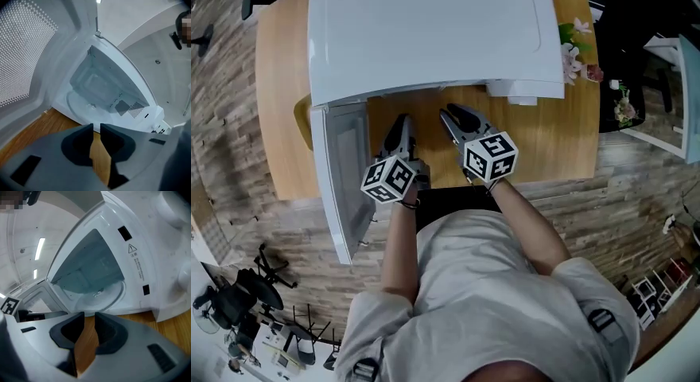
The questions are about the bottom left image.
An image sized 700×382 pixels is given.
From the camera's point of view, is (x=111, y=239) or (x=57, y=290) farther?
(x=57, y=290)

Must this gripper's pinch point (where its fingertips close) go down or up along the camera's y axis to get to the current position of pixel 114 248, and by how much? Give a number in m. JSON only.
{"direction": "up", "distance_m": 0.109}

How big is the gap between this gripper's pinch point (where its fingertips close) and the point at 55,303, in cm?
20.8

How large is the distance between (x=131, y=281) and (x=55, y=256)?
7.60 inches

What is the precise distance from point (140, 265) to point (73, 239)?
130mm

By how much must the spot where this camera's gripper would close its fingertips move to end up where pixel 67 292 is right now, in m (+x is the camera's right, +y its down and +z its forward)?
(-0.138, -0.018, 0.183)

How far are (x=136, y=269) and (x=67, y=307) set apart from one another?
1.011 ft

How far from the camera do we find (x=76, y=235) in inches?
3.19

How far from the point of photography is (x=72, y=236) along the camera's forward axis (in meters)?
0.084

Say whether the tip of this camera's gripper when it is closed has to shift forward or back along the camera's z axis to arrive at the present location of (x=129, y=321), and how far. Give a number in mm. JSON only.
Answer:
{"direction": "back", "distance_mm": 42}

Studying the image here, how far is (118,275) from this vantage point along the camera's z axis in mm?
333

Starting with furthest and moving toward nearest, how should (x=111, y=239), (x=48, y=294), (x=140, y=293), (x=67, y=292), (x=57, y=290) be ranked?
(x=67, y=292)
(x=57, y=290)
(x=48, y=294)
(x=140, y=293)
(x=111, y=239)

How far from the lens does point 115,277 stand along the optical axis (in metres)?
0.343

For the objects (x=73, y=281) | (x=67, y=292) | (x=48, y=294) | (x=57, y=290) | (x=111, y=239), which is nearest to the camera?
(x=111, y=239)

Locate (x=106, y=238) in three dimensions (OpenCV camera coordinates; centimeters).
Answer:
(1.9, -7.2, 7.1)

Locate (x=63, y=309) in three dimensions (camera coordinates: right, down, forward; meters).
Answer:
(-0.157, 0.118, 0.244)

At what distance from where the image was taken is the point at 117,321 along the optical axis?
67 millimetres

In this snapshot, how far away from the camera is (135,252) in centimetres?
6.6

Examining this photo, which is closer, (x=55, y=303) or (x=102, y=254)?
(x=55, y=303)

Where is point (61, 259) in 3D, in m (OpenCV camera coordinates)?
(-0.088, -0.073, 0.123)

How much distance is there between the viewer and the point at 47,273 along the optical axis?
0.184m

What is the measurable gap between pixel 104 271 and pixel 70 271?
0.718 feet

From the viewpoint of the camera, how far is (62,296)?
0.835ft

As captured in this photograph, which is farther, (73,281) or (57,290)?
(73,281)

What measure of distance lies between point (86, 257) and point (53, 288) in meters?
0.244

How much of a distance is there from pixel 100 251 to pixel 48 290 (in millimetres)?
336

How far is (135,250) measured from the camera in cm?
6.4
